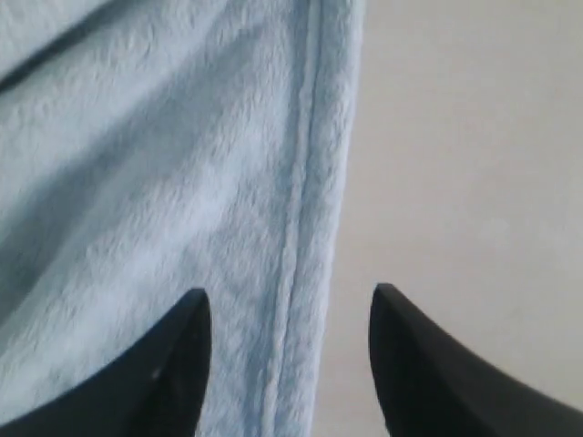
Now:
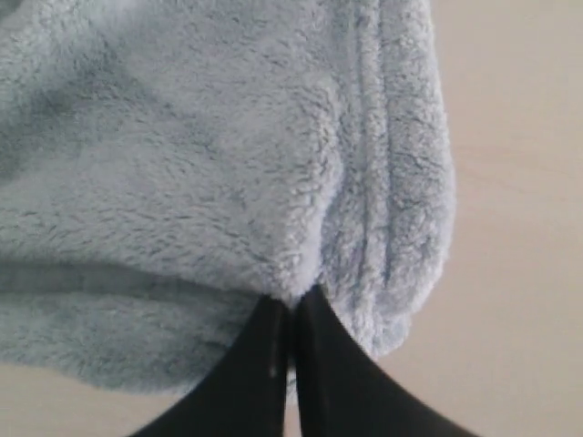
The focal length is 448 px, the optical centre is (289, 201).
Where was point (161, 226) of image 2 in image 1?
out of view
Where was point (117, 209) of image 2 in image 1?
out of view
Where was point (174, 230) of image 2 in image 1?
out of view
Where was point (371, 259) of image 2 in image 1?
out of view
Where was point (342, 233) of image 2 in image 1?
out of view
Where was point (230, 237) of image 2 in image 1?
out of view
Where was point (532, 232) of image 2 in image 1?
out of view
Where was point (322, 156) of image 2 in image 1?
out of view
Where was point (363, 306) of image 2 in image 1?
out of view
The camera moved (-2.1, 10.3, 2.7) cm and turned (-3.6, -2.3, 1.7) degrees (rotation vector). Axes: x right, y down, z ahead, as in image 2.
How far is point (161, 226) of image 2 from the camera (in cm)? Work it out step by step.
Same point in image 1: out of view, so can't triangulate
Depth ≈ 12.5 cm
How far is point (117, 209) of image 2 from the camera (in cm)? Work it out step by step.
Same point in image 1: out of view, so can't triangulate
Depth ≈ 12.6 cm
